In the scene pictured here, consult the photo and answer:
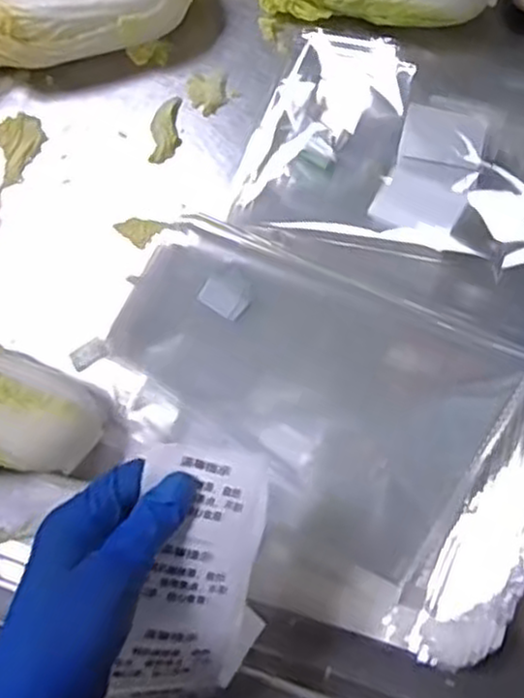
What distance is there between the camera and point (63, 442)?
0.514m

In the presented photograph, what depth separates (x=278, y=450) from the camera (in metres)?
0.529

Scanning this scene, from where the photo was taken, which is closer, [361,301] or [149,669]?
[149,669]

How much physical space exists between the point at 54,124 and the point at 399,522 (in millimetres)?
397

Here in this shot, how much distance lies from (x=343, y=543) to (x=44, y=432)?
20.3cm

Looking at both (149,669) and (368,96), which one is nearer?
(149,669)

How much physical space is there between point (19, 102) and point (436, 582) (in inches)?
18.75

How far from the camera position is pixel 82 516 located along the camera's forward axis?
1.335 ft

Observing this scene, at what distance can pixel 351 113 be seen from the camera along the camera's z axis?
0.531 m

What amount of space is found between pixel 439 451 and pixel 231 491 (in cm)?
15.8

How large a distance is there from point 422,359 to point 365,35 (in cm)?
26.0

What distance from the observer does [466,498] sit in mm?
497

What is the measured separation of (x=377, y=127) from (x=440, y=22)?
0.097 meters

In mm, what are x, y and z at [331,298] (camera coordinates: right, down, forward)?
(50, -37, 516)

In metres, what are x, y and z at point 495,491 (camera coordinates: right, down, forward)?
(0.153, 0.088, 0.494)

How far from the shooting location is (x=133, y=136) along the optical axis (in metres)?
0.577

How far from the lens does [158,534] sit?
0.401m

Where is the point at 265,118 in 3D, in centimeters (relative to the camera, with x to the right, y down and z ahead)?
(0.3, -17.9, 55.2)

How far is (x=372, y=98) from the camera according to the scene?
0.528 m

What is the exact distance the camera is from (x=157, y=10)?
1.748 ft
